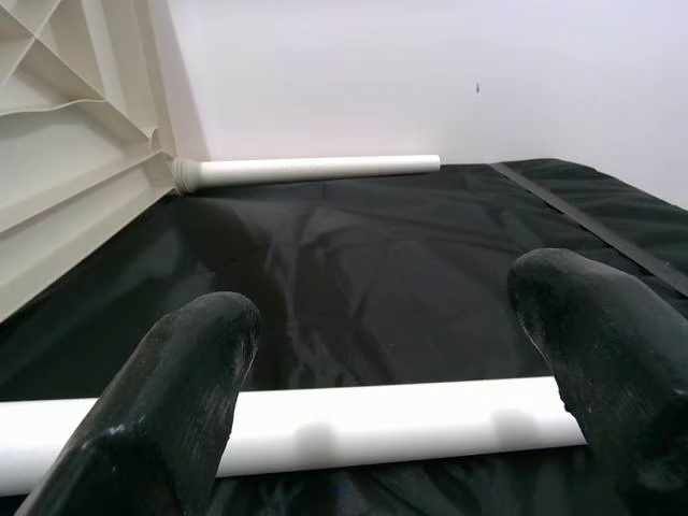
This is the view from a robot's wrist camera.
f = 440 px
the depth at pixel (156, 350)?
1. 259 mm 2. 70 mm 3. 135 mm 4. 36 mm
2
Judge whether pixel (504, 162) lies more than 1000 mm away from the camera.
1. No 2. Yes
1
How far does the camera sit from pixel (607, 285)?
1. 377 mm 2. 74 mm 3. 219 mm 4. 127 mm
2
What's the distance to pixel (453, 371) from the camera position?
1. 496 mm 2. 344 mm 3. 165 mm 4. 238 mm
4
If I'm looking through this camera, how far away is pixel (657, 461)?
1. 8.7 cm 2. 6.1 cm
2
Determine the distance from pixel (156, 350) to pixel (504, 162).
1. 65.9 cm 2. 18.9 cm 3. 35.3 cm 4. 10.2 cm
1
